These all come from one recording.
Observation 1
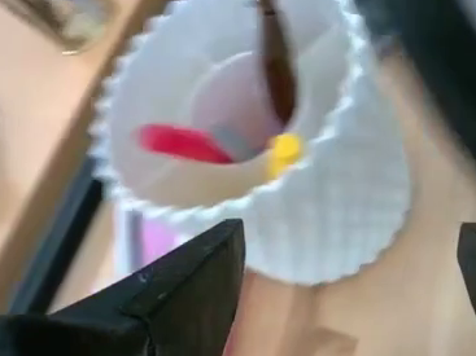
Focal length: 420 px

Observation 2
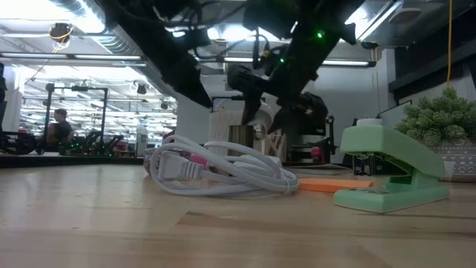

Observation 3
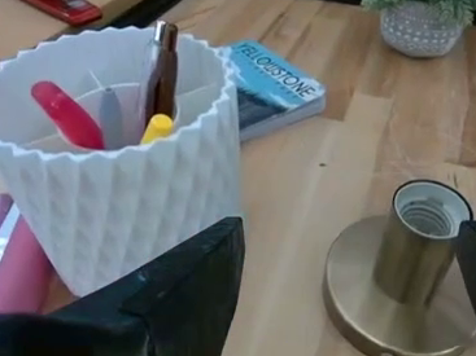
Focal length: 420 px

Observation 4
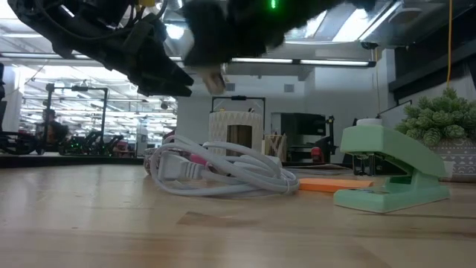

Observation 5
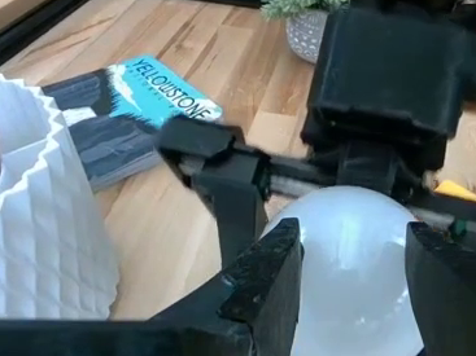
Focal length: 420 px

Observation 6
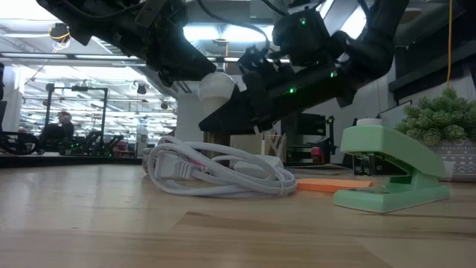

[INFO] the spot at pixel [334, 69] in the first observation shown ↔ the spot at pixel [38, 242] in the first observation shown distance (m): 0.284
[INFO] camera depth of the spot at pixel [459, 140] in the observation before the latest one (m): 0.358
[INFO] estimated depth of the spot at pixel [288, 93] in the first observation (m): 0.175
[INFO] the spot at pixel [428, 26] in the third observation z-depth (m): 0.407
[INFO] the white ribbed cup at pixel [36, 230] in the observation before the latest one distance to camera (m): 0.179
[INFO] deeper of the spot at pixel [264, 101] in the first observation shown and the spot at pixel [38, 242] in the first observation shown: spot at pixel [38, 242] in the first observation shown
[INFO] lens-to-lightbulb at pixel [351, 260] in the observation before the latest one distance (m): 0.112
